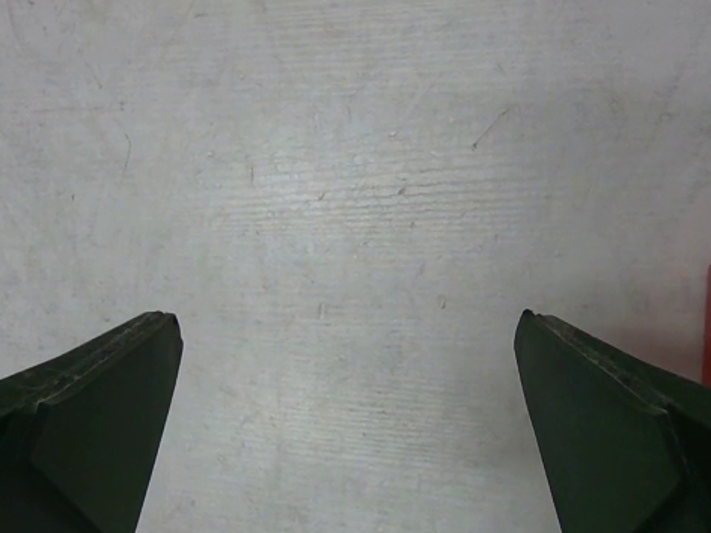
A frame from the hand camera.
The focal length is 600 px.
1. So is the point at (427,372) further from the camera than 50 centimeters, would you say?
No.
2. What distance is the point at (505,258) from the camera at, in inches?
9.7 inches.
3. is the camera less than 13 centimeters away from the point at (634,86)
No.
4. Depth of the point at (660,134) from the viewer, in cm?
23.2 centimeters.
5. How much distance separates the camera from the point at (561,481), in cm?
12.3 centimeters.
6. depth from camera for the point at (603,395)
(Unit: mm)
102 millimeters.
